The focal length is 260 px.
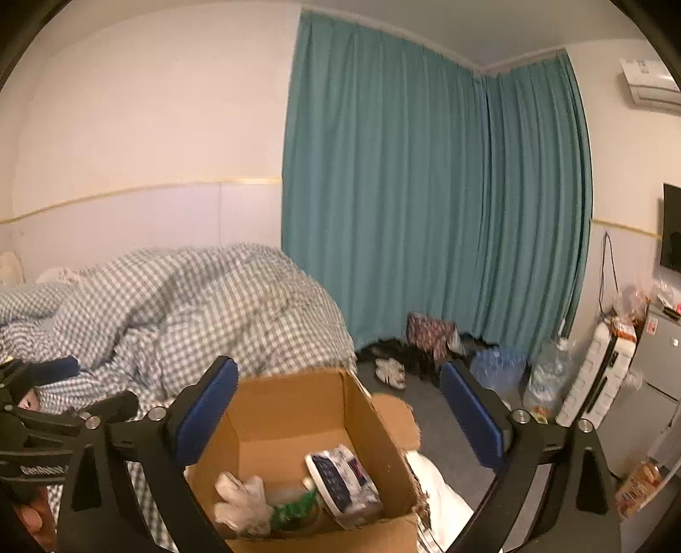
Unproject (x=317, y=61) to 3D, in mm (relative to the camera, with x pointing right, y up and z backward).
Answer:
(-139, 1359, -1161)

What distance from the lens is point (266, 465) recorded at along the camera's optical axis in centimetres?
36.4

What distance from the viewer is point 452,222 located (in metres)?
1.82

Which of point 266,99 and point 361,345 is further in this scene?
point 361,345

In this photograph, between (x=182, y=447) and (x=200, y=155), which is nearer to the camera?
(x=182, y=447)

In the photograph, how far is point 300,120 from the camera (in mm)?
1264

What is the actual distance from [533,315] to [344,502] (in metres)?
1.94

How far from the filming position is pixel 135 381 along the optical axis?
1.566ft

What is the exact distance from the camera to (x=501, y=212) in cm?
177.5

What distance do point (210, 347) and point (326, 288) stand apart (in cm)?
114.5

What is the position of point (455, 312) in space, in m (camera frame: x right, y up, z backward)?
(0.958, -0.231, -2.048)

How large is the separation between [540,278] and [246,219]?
196.4cm

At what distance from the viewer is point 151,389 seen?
1.510 feet

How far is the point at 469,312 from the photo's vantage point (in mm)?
2107

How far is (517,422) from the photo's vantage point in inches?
2.56

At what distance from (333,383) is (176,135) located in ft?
4.65

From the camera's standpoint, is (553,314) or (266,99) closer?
(266,99)

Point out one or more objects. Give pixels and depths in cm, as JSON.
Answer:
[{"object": "teal curtain", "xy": [425, 191], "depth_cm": 167.1}, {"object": "dark printed packet", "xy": [340, 476], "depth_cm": 29.3}, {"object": "cardboard box", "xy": [375, 430], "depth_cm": 31.4}, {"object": "checked quilt", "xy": [191, 306], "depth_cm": 54.3}, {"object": "white crumpled bag", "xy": [242, 501], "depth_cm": 22.9}]
